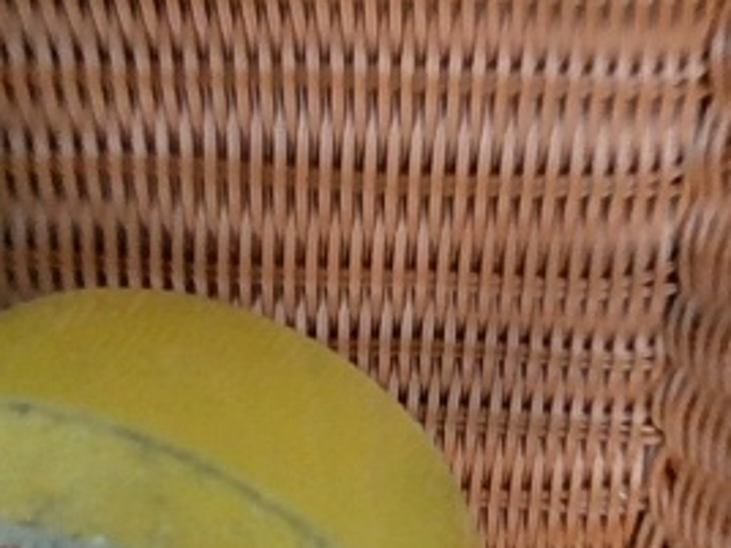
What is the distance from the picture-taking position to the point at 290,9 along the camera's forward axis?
0.225 metres

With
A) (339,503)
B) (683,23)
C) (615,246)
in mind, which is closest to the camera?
(339,503)

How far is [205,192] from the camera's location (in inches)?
9.55

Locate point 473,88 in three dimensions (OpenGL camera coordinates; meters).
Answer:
(0.023, 0.040, -0.226)

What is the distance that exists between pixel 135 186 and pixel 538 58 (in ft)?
0.309

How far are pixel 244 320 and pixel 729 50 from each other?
12.1cm

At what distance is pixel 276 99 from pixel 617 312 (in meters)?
0.091

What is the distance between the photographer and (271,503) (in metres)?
0.119

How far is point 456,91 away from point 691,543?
0.118 metres

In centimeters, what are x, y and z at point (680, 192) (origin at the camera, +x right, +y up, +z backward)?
(7.0, 1.8, -22.8)

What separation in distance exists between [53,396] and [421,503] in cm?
4.9

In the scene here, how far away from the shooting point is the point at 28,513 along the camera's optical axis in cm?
12.0

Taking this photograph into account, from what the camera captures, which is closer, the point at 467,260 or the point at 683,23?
the point at 683,23

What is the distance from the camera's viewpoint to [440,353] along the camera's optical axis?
25.1 cm

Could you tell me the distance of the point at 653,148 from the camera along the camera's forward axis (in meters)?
0.224

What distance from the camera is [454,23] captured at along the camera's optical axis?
8.72 inches

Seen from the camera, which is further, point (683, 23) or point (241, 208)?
point (241, 208)

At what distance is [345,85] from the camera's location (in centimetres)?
23.0

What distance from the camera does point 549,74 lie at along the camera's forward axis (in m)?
0.221

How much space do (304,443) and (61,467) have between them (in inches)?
1.10

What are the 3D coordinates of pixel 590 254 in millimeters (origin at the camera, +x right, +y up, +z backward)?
(52, 4, -239)

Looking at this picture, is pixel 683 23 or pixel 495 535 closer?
pixel 683 23

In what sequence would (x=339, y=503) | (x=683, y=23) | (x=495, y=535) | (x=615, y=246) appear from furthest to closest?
1. (x=495, y=535)
2. (x=615, y=246)
3. (x=683, y=23)
4. (x=339, y=503)
